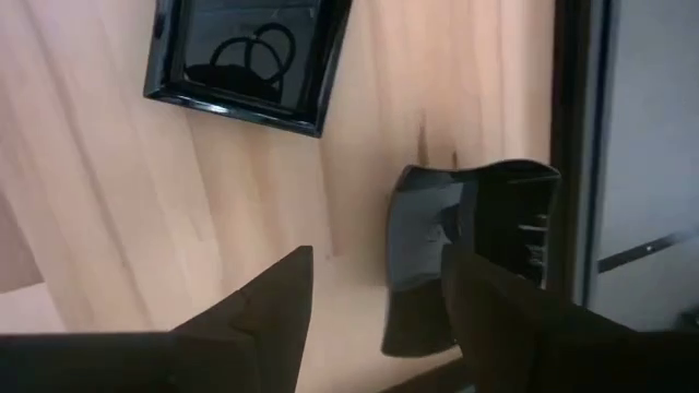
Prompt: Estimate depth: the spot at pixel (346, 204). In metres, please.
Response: 0.168

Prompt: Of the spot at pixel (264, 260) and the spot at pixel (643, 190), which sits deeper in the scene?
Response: spot at pixel (643, 190)

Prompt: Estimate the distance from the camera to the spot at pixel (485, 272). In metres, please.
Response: 0.085

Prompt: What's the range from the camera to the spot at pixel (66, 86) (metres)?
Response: 0.121

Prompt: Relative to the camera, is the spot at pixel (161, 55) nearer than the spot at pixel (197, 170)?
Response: yes

